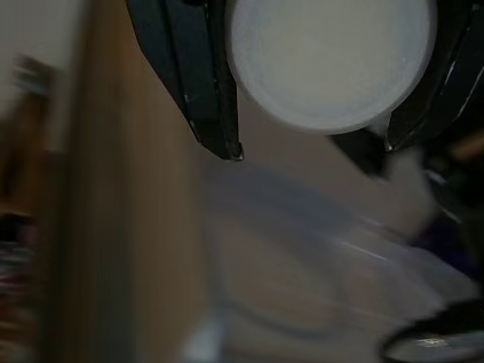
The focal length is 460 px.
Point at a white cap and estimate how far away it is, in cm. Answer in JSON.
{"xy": [331, 29], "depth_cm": 7.8}
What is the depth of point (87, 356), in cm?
18.8
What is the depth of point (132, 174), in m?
0.274
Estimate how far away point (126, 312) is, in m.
0.214
